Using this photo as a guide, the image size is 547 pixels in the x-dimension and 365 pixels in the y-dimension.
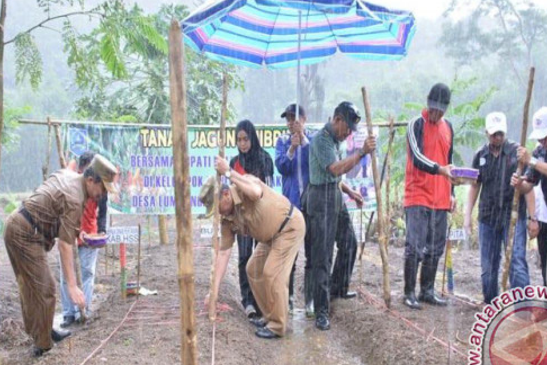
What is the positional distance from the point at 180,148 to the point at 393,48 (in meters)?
4.70

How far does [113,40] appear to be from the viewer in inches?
150

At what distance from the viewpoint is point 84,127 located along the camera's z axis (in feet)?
24.6

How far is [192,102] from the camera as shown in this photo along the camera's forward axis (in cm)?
1117

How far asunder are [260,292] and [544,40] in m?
40.0

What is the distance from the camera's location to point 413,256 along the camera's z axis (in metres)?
5.25

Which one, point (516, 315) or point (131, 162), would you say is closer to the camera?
point (516, 315)

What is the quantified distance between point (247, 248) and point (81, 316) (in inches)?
71.4

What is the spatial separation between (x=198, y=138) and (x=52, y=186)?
3697 mm

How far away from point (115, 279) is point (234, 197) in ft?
13.9

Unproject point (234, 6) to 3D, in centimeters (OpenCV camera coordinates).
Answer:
(-35, -158, 478)

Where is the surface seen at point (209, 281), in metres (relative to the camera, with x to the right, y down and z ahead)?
(-0.81, 1.25, 6.69)

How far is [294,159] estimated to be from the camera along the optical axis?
565 centimetres

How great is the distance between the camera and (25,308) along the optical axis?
14.4 feet

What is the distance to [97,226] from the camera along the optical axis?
5585 mm

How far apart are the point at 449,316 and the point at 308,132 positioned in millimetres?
3433

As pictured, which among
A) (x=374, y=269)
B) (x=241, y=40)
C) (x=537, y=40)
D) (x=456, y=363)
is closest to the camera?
(x=456, y=363)

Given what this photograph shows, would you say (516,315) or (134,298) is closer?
(516,315)

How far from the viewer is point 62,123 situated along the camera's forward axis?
6.96 meters

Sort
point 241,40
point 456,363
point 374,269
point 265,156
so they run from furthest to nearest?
point 374,269, point 241,40, point 265,156, point 456,363

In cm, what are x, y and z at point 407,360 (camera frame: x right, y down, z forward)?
(100, 133, 399)

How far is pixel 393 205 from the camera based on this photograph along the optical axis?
39.4 ft
